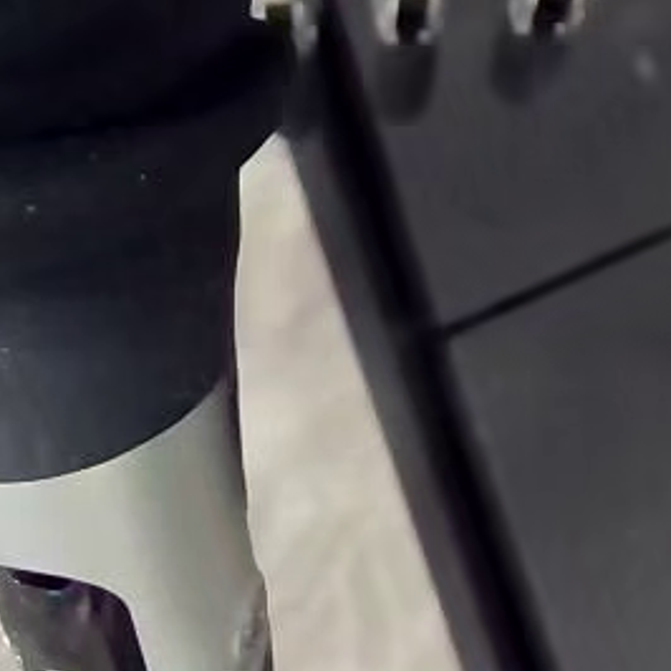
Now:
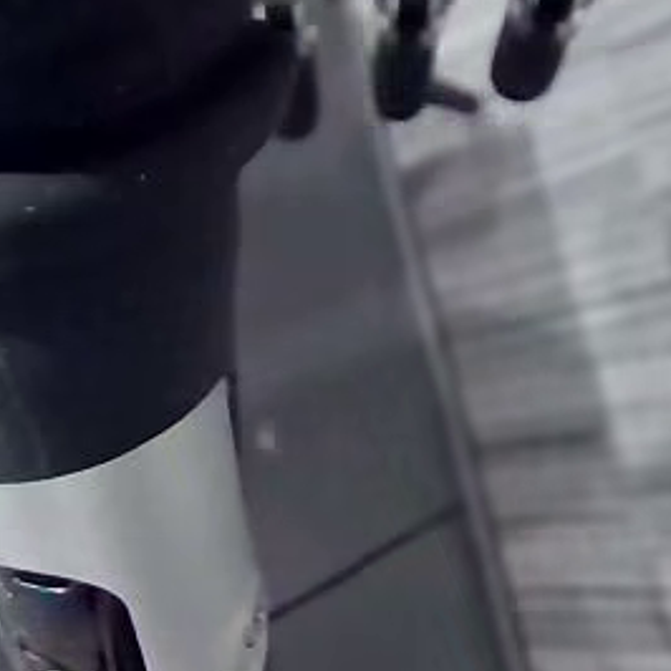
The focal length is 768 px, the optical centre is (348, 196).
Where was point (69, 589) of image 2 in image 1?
on the gripper
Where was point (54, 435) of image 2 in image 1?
on the gripper
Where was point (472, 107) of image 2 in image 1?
out of view
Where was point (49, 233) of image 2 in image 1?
on the gripper
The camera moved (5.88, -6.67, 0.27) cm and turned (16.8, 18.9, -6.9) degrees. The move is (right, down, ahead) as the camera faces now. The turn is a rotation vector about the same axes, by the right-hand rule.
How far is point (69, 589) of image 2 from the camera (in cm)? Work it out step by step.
Match in image 1: it moves with the camera, so can't triangulate
Depth by eye: about 7.6 cm
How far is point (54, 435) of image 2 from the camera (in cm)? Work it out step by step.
Match in image 1: it moves with the camera, so can't triangulate
Depth by eye: about 6.7 cm
